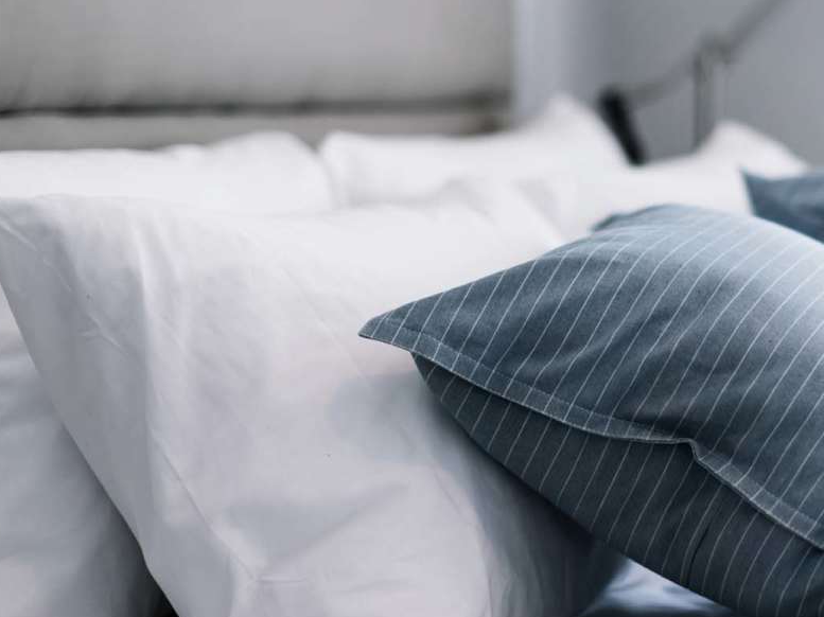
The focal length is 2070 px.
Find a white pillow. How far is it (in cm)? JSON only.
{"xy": [468, 154], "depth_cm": 222.3}
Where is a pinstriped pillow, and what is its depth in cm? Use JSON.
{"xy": [764, 422], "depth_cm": 142.2}
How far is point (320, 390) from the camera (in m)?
1.469
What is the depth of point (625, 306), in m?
1.454
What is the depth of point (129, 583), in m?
1.525
